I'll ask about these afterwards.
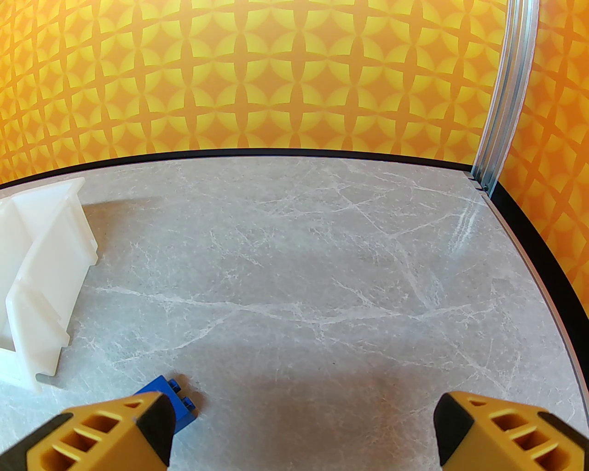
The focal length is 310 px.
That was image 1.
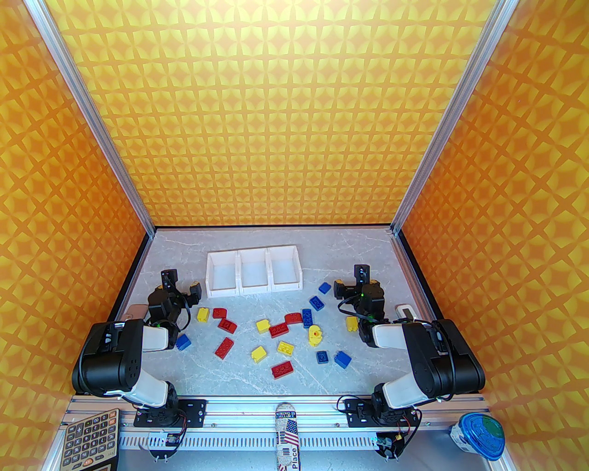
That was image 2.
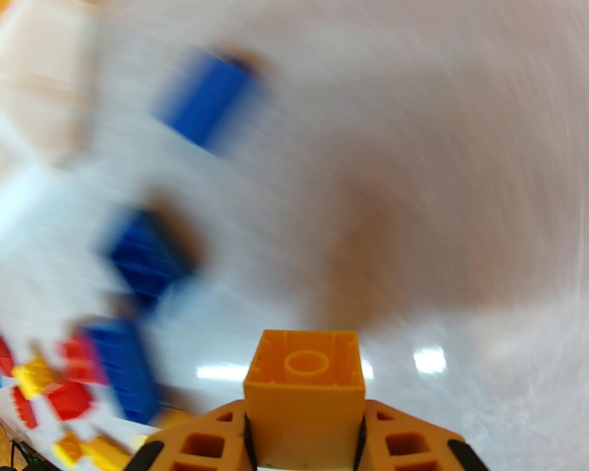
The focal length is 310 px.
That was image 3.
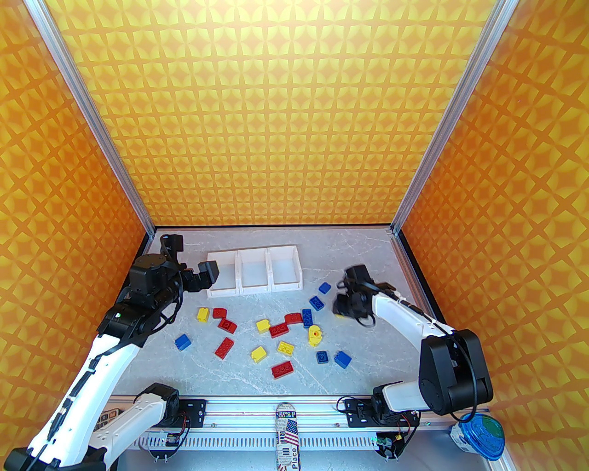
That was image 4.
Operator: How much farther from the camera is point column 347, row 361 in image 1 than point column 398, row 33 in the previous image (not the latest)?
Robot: 3.4in
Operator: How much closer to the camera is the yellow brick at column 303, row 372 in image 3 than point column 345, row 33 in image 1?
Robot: 9.3in
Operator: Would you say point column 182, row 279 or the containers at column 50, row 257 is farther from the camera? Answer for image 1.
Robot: Point column 182, row 279
